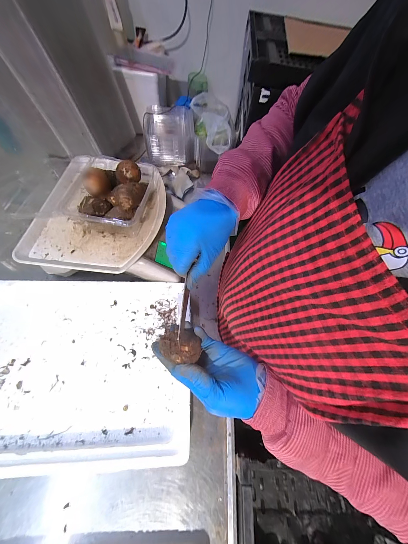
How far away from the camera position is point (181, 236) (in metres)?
0.240

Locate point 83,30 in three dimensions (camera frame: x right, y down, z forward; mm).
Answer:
(-305, -613, 516)

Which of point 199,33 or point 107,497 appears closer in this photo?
point 107,497

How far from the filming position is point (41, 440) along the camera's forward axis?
0.324 metres

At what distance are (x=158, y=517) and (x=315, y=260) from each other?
1.427 feet

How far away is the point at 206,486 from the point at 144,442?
0.125 metres

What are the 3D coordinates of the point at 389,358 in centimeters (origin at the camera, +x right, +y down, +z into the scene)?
(11.7, 5.5, 12.8)

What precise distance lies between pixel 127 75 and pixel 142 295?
0.716 metres

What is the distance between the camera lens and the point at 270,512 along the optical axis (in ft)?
1.546

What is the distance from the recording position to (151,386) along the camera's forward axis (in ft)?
1.216

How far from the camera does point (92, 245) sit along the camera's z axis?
385mm

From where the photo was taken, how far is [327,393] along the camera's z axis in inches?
6.17

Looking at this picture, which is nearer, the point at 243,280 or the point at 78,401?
the point at 243,280

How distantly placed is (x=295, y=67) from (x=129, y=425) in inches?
31.45

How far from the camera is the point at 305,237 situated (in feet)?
0.550

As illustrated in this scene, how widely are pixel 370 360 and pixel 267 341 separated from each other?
3.41 inches

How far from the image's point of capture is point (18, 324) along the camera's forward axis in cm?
40.2

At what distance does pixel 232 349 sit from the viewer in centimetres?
26.9

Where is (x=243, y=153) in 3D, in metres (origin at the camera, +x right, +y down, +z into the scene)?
(0.051, -0.153, 0.263)

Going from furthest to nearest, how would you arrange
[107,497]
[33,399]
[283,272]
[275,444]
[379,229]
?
[33,399] → [107,497] → [275,444] → [283,272] → [379,229]

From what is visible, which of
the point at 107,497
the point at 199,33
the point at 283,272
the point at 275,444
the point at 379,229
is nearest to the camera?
the point at 379,229

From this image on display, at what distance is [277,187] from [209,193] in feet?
0.266
